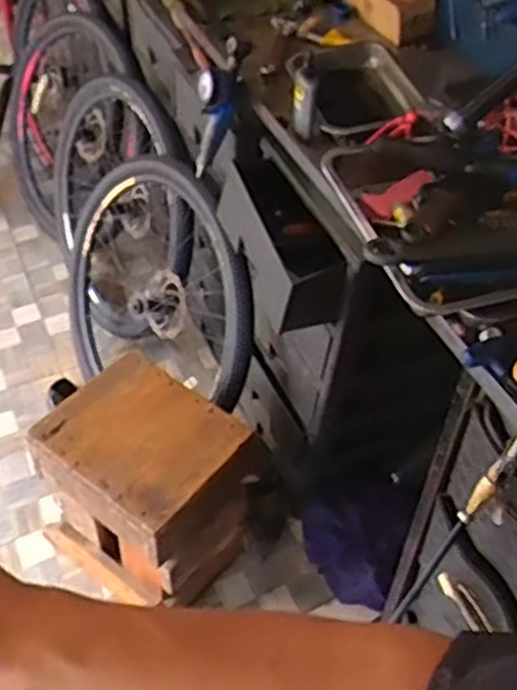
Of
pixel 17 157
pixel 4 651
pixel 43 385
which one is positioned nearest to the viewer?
pixel 4 651

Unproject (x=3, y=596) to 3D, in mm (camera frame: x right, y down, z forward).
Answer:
(-115, 113, 367)

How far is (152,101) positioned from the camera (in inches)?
65.33

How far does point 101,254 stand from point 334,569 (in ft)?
3.229

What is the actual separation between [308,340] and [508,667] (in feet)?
3.396

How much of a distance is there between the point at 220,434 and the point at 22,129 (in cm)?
147.3

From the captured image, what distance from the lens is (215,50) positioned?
134.0cm

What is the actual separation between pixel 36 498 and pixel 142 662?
141.9 cm

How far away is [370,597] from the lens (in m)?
1.524

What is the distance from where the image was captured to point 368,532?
155.7cm

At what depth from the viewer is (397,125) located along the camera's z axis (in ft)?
3.580

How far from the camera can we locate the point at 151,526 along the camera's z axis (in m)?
1.241

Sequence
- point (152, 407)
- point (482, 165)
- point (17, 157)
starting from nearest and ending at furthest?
1. point (482, 165)
2. point (152, 407)
3. point (17, 157)

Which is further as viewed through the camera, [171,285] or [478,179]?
[171,285]

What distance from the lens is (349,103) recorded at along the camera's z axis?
136.3 centimetres

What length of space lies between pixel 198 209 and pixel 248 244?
0.266 m

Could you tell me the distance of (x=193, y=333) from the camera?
1991 millimetres

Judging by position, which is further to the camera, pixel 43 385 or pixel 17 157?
pixel 17 157

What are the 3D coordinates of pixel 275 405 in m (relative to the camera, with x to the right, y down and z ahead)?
(0.038, 0.125, 1.636)

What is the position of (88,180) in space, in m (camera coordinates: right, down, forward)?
(-0.457, -0.446, 2.055)

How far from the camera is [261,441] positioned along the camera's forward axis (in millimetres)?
1772

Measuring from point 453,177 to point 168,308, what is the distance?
898 mm

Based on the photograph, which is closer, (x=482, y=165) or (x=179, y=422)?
(x=482, y=165)
